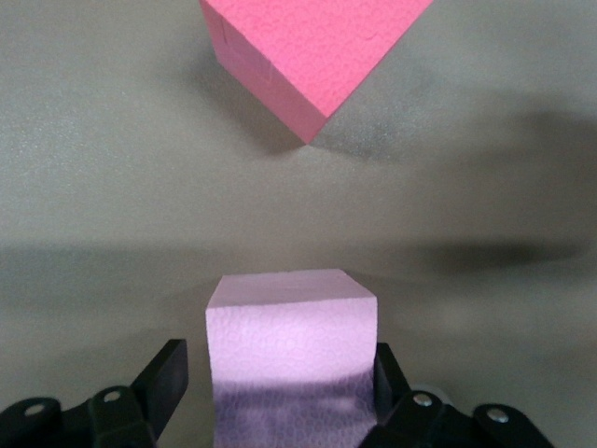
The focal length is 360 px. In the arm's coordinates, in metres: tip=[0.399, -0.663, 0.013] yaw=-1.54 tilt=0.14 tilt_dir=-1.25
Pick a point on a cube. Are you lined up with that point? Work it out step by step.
Cube: at (293, 335)
Spot straight below the gripper: (278, 365)
Error right in the image ≈ 0.004 m
Error up in the image ≈ 0.027 m
Image right, in the arm's axes = (cos(yaw), sin(yaw)) = (cos(-1.54), sin(-1.54)) = (0.031, -1.000)
Image up, in the arm's axes = (-sin(yaw), cos(yaw)) = (1.000, 0.031)
Move = error right × image right + error up × image up = 0.004 × (0.031, -1.000) + 0.027 × (1.000, 0.031) = (0.027, -0.003) m
New position = tip + move = (0.399, -0.663) + (0.027, -0.003) = (0.426, -0.666) m
Distance to move = √(0.027² + (-0.003)²) = 0.027 m
Lined up (within 0.02 m)? 0.027 ≥ 0.02, so no
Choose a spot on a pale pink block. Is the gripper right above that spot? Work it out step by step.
Pale pink block: at (301, 53)
Spot straight below the gripper: (278, 365)
Error right in the image ≈ 0.009 m
Error up in the image ≈ 0.124 m
Image right, in the arm's axes = (cos(yaw), sin(yaw)) = (cos(-1.54), sin(-1.54)) = (0.031, -1.000)
Image up, in the arm's axes = (-sin(yaw), cos(yaw)) = (1.000, 0.031)
Move = error right × image right + error up × image up = 0.009 × (0.031, -1.000) + 0.124 × (1.000, 0.031) = (0.124, -0.005) m
New position = tip + move = (0.399, -0.663) + (0.124, -0.005) = (0.523, -0.668) m
Distance to move = √(0.124² + (-0.005)²) = 0.124 m
Lined up (within 0.02 m)? 0.124 ≥ 0.02, so no
